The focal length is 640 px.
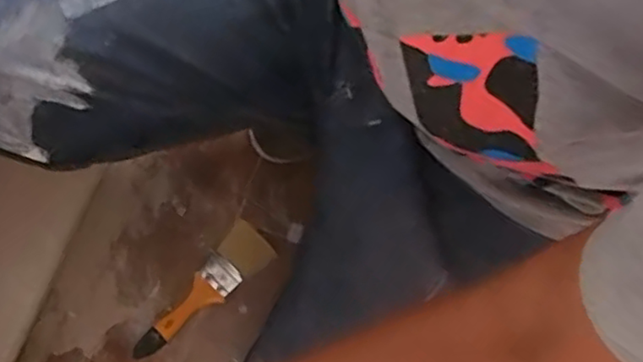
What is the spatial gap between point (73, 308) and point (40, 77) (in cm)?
34.2

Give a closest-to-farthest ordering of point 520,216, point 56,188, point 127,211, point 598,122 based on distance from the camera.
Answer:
point 598,122 → point 520,216 → point 56,188 → point 127,211

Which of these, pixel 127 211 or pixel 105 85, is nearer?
pixel 105 85

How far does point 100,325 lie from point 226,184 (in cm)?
21.9

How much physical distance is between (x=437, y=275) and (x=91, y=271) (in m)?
0.43

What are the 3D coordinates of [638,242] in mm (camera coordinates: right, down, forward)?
(109, 22, 244)

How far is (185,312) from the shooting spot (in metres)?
0.69

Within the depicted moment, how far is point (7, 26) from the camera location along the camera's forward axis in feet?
1.41

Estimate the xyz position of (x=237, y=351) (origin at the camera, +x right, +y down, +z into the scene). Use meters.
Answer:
(-0.093, 0.185, 0.686)

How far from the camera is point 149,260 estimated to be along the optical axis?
0.72 m

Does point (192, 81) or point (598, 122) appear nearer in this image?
point (598, 122)

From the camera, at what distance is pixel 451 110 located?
1.254 ft

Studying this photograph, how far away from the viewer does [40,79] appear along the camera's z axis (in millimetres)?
441

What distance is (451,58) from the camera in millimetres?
359

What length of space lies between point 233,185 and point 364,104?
13.32 inches

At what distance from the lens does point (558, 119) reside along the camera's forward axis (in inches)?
13.58

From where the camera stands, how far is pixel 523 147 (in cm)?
37.1

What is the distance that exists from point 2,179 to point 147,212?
17.7cm

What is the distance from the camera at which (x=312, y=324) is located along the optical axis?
49.1 cm

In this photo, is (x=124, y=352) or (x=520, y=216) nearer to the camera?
(x=520, y=216)

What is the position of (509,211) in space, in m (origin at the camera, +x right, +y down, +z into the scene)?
(0.122, 0.021, 0.451)

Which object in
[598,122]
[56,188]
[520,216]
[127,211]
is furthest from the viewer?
[127,211]

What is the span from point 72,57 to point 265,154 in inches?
13.37
